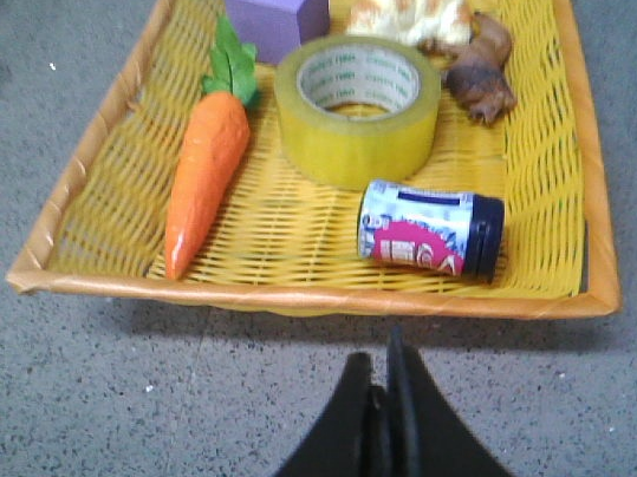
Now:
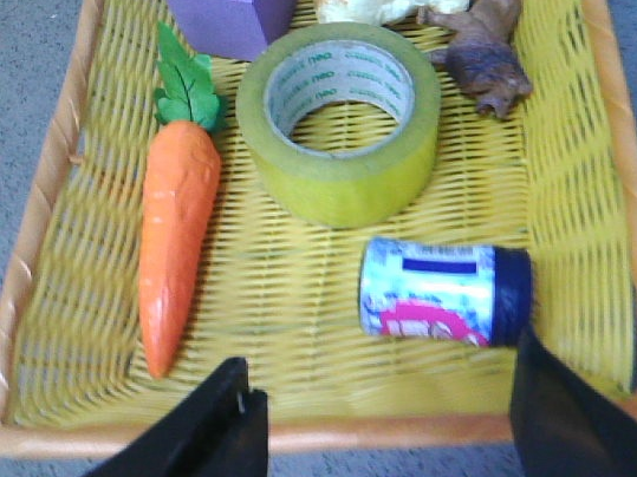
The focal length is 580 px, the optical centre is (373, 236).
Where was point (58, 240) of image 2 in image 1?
[109, 157]
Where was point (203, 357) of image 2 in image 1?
[214, 272]
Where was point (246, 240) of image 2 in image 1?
[263, 192]
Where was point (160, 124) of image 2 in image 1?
[204, 96]
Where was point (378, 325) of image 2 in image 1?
[372, 244]
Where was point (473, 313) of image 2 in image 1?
[453, 233]
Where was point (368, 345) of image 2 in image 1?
[359, 277]
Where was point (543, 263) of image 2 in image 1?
[514, 226]
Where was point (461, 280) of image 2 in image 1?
[445, 209]
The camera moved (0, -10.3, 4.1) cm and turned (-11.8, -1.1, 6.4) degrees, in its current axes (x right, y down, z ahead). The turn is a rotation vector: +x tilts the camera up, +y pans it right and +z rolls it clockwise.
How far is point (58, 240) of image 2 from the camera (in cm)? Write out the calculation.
In image 1: (109, 157)
Lens distortion: small
Without the rotation = (109, 157) rotated by (11.8, 1.1, -6.4) degrees = (96, 63)
Disparity in y = 63 - 240 = -177 px
Pixels from centre = 63 - 236 = -173 px
Depth = (focal length · move down - pixels from centre · move ahead) / disparity = (580 · (-10.3) - (-173) · 4.1) / (-177) = (-5974 - (-709.3)) / (-177) = -5264.7 / (-177) = 29.7 cm
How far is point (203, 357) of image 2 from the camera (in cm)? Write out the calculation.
In image 1: (214, 272)
Lens distortion: small
Without the rotation = (214, 272) rotated by (11.8, 1.1, -6.4) degrees = (223, 169)
Disparity in y = 169 - 357 = -188 px
Pixels from centre = 169 - 236 = -67 px
Depth = (focal length · move down - pixels from centre · move ahead) / disparity = (580 · (-10.3) - (-67) · 4.1) / (-188) = (-5974 - (-274.7)) / (-188) = -5699.3 / (-188) = 30.3 cm
